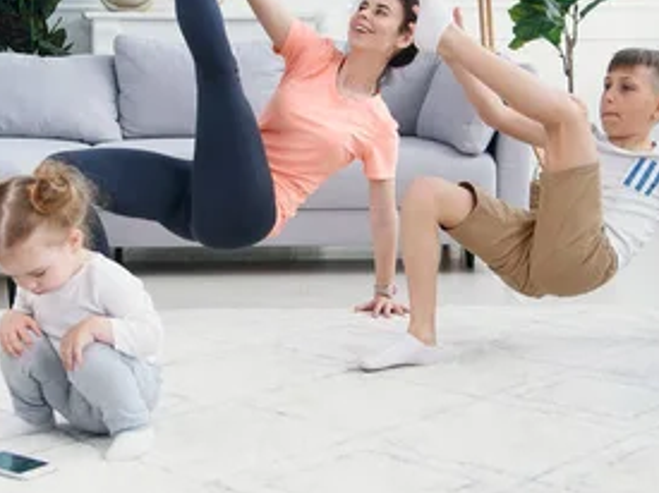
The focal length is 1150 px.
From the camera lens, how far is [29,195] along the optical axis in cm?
175

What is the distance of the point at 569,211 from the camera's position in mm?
2441

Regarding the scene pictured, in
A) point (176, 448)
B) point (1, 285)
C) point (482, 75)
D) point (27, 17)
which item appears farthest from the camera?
point (27, 17)

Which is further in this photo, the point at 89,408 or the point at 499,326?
the point at 499,326

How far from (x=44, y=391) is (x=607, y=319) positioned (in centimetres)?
164

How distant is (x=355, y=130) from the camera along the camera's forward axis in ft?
8.30

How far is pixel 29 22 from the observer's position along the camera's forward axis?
218 inches

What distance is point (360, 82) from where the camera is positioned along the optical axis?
255 centimetres

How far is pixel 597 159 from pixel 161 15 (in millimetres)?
3578

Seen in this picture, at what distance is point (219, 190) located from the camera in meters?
2.23

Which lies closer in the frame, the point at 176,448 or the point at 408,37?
the point at 176,448

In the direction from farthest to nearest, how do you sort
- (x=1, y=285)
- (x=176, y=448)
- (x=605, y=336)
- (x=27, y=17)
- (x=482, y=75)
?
(x=27, y=17)
(x=1, y=285)
(x=605, y=336)
(x=482, y=75)
(x=176, y=448)

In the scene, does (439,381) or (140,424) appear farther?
(439,381)

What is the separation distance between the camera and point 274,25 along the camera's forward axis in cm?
248

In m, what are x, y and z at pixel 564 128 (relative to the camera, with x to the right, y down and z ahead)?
(0.48, -0.24, 2.37)

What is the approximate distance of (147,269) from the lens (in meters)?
4.03

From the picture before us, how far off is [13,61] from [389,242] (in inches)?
78.6

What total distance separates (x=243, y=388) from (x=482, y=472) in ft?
2.18

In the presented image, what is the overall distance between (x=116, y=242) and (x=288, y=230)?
1.81 ft

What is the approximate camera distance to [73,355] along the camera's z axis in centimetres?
183

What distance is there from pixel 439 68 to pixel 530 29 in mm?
809

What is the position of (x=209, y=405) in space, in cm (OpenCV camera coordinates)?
(-23, 30, 219)

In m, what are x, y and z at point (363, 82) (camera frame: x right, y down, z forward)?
(0.07, -0.37, 2.55)
